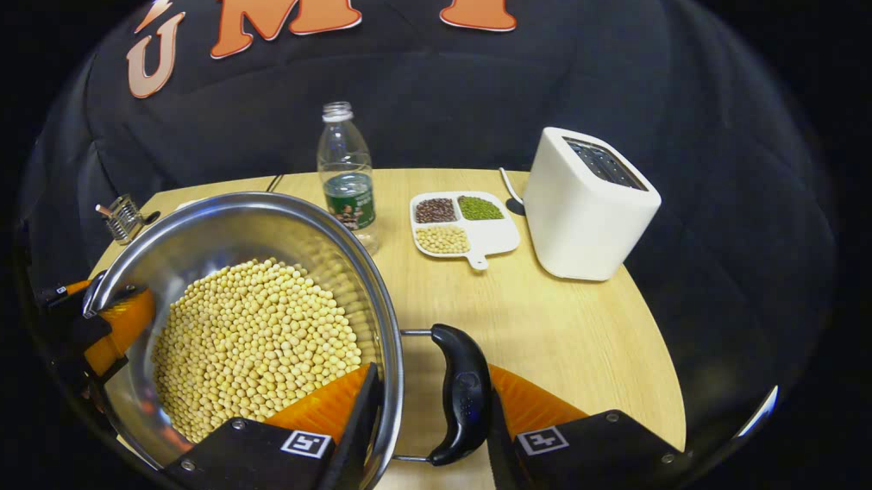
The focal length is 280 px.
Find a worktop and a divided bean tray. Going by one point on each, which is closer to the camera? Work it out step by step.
Worktop: at (556, 334), depth ≈ 26.5 cm
Divided bean tray: at (461, 225), depth ≈ 39.0 cm
Comparison: 26.5 < 39.0
Answer: worktop
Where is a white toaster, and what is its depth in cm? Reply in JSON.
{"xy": [586, 204], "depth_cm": 25.0}
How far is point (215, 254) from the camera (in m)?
0.19
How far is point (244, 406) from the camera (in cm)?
12.0
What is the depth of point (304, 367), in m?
0.15
